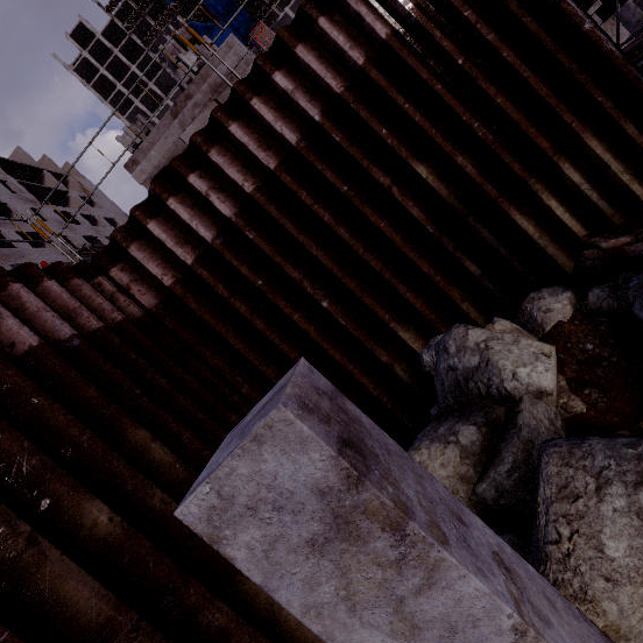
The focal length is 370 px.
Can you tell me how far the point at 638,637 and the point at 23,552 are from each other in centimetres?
392

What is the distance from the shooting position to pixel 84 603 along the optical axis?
2797 mm

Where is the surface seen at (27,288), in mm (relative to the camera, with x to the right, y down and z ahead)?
(-3703, -436, 4925)

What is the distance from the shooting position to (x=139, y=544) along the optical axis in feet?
11.0

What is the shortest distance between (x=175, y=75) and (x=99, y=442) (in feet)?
27.7

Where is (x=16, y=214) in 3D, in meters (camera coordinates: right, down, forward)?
(-28.59, -10.17, 36.39)

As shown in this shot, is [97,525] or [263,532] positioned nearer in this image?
[263,532]

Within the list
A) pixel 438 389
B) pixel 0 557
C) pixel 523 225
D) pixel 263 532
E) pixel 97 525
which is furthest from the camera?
pixel 523 225

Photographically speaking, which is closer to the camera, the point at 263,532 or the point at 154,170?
the point at 263,532

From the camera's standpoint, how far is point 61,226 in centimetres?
3994

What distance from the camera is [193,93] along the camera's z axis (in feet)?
28.2

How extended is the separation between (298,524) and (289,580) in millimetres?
240

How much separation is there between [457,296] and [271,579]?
16.7ft

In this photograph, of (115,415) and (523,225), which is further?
(523,225)

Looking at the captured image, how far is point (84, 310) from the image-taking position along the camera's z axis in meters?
5.15

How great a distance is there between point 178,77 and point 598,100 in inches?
334

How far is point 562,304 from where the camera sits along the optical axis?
4.40m

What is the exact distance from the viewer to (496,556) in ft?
5.84

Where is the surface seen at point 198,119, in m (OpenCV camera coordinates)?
(-2.02, -3.37, 6.15)

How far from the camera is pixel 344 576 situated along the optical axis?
1.47 metres

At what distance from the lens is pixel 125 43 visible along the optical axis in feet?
215

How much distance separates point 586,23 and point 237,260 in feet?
20.2

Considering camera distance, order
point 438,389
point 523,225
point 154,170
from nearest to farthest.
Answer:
1. point 438,389
2. point 523,225
3. point 154,170
